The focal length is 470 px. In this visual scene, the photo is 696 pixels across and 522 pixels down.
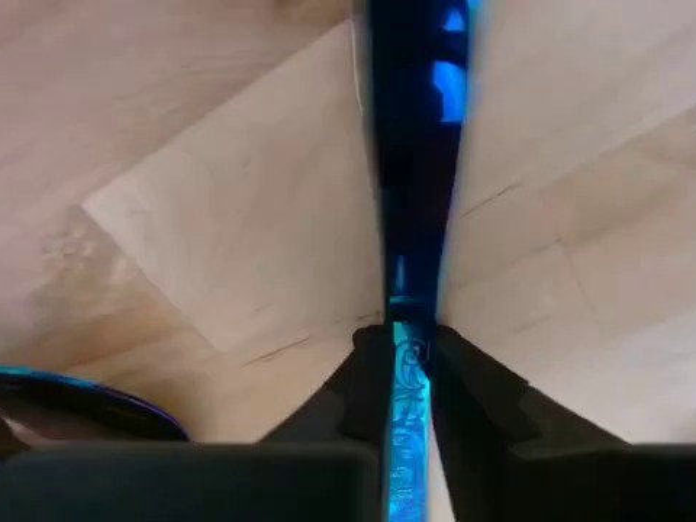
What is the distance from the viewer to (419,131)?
0.07m

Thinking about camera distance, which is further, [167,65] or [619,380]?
[619,380]

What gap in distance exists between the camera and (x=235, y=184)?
3.16 inches

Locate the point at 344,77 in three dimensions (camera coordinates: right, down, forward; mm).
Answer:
(0, -27, 69)

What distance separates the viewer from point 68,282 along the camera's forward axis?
9.3 cm

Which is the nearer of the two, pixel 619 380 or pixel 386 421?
pixel 386 421

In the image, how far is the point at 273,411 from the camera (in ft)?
0.36

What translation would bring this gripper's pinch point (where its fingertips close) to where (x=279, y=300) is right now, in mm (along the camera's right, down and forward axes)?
(-29, -12, -16)

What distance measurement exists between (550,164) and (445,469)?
0.199 feet

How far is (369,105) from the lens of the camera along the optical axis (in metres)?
0.07

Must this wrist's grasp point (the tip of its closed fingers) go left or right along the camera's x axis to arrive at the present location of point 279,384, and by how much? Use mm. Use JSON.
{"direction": "left", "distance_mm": 31}

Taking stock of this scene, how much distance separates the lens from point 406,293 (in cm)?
8.9

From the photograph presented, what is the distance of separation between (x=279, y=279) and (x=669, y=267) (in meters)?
0.07

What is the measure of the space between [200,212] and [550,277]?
0.07 metres

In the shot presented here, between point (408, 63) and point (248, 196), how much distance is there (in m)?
0.03

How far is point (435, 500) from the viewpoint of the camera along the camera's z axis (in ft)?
0.40

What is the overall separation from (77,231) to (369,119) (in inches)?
2.23

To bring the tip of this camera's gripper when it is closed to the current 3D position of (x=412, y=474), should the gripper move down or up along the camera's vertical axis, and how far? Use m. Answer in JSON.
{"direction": "down", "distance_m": 0.028}

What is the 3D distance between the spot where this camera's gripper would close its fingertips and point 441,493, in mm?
43

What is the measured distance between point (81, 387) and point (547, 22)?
0.11 m

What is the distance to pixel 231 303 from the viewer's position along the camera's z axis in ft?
0.31

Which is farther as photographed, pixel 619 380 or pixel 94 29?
pixel 619 380

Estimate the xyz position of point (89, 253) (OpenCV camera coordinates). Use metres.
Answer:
(-0.048, -0.001, 0.089)

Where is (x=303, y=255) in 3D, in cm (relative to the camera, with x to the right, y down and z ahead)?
(-0.8, -0.1, 8.7)

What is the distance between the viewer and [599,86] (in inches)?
2.67
